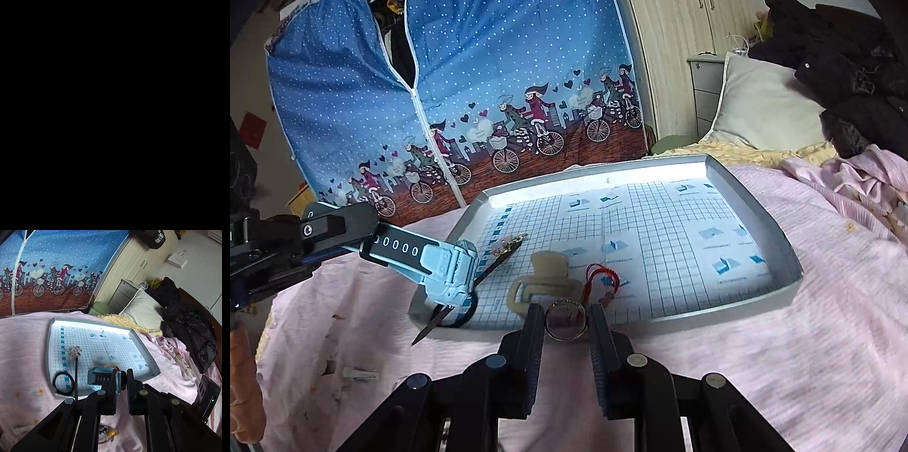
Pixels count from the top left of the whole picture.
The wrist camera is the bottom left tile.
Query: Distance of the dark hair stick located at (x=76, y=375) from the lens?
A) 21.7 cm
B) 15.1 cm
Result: A
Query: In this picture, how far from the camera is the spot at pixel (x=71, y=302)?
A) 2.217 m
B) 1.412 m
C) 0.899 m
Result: C
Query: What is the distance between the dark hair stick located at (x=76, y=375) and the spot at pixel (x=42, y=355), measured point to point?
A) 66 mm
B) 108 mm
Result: B
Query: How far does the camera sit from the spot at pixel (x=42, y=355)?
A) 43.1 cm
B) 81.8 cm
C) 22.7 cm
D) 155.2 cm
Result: C
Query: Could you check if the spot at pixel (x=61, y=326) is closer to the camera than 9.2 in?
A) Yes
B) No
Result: B
